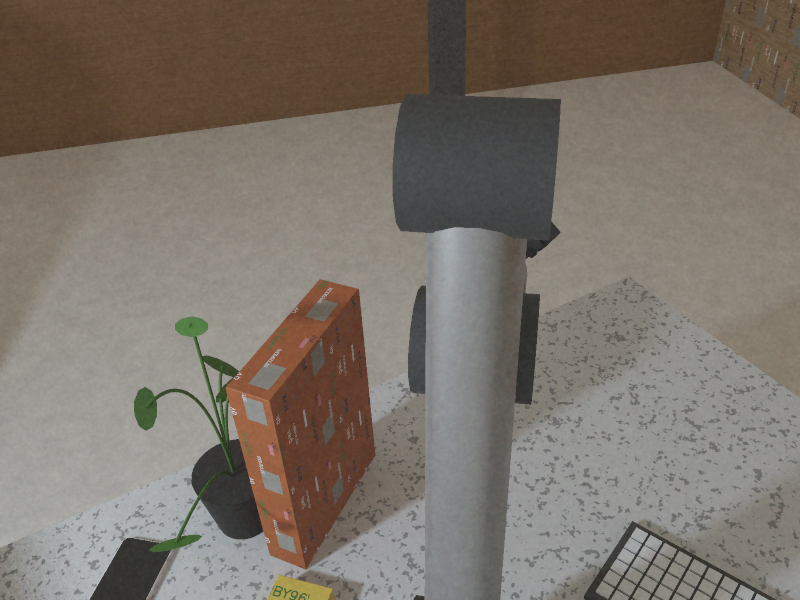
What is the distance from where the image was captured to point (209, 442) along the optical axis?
6.836 feet

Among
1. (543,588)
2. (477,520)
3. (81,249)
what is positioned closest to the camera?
(477,520)

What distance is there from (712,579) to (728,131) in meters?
2.910

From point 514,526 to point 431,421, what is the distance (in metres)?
0.481

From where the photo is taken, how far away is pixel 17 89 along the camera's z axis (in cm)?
334.0

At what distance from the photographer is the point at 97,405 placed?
2214 mm

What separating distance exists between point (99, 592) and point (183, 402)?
50.82 inches

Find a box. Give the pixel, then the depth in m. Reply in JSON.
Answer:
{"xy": [306, 420], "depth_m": 0.865}

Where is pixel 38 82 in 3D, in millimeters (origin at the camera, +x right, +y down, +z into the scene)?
(-1597, -961, 3342)

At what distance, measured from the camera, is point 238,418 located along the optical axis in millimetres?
818

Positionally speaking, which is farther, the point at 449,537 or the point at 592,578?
the point at 592,578

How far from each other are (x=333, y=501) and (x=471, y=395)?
506 millimetres

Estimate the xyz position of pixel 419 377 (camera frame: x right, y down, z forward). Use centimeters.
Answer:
(1.6, 6.2, 60.9)

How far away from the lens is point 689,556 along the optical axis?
938 millimetres

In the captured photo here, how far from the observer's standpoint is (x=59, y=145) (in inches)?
139.01

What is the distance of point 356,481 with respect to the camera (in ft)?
3.477

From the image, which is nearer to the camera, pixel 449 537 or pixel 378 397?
pixel 449 537

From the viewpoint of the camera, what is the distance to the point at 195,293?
2.618 metres
